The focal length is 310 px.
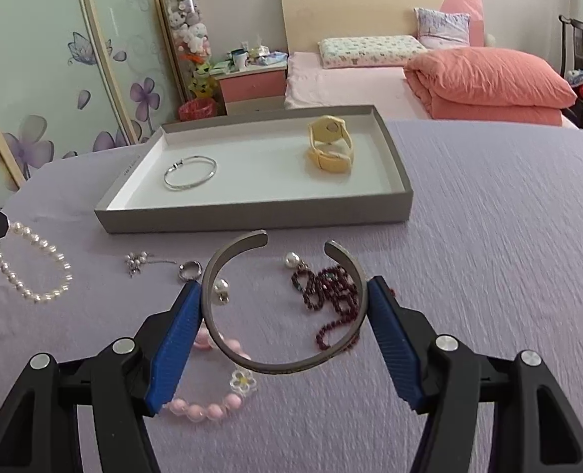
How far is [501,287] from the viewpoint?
0.681 feet

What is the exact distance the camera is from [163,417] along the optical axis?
6.75 inches

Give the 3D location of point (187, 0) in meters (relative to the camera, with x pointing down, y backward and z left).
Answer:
(-1.538, -1.507, 0.691)

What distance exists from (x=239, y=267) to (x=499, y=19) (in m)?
2.70

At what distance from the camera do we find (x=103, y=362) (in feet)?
0.21

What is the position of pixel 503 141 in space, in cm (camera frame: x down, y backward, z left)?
(-12.8, -35.6, -31.0)

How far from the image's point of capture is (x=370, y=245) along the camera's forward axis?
262 mm

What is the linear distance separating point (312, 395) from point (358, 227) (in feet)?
0.51

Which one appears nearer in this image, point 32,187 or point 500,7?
point 32,187

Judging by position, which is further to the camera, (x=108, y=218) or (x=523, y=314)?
(x=108, y=218)

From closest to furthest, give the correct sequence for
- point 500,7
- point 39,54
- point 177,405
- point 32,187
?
point 177,405, point 32,187, point 39,54, point 500,7

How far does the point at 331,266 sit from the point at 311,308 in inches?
1.72

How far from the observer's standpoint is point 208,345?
20.8 centimetres

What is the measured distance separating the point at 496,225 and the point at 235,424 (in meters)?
0.28

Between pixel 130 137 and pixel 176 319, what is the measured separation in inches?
70.23

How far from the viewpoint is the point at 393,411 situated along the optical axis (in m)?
0.16

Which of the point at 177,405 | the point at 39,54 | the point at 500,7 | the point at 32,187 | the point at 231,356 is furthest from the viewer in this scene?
the point at 500,7

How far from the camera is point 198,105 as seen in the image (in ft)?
6.36

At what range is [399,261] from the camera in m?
0.24

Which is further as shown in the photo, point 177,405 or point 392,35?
point 392,35

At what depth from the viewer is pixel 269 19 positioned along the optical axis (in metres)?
1.77

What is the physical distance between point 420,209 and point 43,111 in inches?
54.54

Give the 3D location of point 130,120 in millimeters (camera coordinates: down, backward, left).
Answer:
(-638, -1484, 915)
